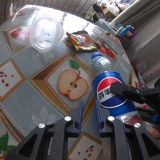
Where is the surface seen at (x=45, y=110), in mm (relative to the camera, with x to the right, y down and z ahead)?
(-58, 49, 126)

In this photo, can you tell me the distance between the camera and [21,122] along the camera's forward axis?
0.315 ft

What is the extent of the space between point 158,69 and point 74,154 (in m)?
1.690

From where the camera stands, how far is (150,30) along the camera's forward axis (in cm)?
80.2

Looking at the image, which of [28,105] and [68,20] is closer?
[28,105]

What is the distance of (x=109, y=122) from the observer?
70 millimetres

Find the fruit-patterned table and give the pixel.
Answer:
(12,97)

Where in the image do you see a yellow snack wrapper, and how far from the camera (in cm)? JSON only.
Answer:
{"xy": [81, 41], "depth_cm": 24.5}

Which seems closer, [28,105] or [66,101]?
[28,105]

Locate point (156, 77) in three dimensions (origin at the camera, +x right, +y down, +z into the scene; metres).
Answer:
(1.483, -0.066, 1.152)

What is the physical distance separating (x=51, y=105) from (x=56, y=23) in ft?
0.506

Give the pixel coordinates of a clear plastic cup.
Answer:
[45,32]

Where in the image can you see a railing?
(60, 1)

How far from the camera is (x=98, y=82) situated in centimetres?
14.1

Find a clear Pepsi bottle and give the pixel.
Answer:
(102, 84)

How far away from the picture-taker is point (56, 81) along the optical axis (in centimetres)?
16.1

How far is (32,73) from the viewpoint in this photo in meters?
0.144

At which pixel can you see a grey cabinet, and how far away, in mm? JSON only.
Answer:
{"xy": [106, 24], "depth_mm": 829}

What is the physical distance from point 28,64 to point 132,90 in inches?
7.43

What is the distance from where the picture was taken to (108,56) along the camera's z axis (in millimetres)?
291

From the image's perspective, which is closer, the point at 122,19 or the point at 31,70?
the point at 31,70

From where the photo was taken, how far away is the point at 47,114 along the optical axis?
0.124m

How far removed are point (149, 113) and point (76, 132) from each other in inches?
7.14
